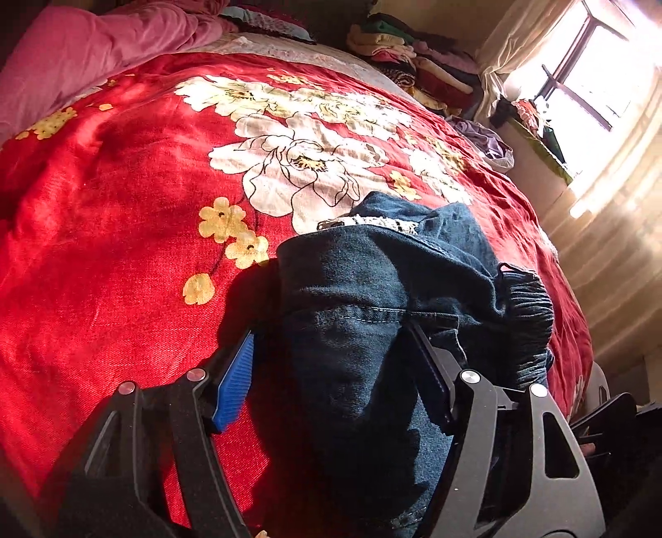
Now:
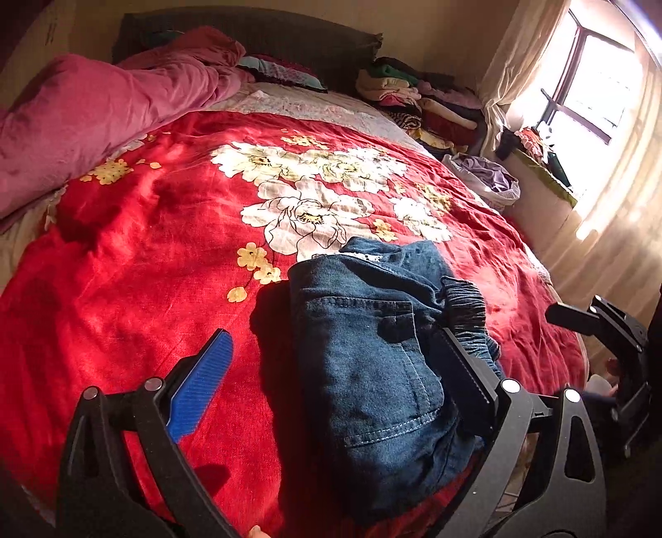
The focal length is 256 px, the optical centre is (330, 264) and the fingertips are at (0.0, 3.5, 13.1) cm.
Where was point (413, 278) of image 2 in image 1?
[468, 262]
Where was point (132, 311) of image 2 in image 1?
[48, 324]
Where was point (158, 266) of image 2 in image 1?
[84, 243]
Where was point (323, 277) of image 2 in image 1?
[341, 267]
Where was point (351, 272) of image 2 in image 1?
[383, 254]
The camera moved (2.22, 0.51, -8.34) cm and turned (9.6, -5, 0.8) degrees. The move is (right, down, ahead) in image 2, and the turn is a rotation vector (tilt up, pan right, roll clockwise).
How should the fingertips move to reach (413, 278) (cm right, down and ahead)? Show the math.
Match in image 1: (468, 262)
Lens distortion: too large to triangulate
Estimated depth ≈ 21.3 cm
Right of the camera ≈ 7.2 cm
Down from the camera ≈ 1.2 cm
Offset = (right, down, depth) - fingertips = (7.2, 1.2, 21.3) - (0.0, 3.5, 13.1) = (7.2, -2.3, 8.2) cm
Between the fingers? no
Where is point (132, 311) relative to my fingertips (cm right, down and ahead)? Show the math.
Match in image 1: (48, 324)
Lens distortion: too large to triangulate
Estimated depth ≈ 14.8 cm
Right of the camera ≈ -14.9 cm
Down from the camera ≈ 3.6 cm
Offset = (right, down, depth) - fingertips = (-14.9, 3.6, 14.8) - (0.0, 3.5, 13.1) = (-14.9, 0.1, 1.7) cm
Between the fingers? no
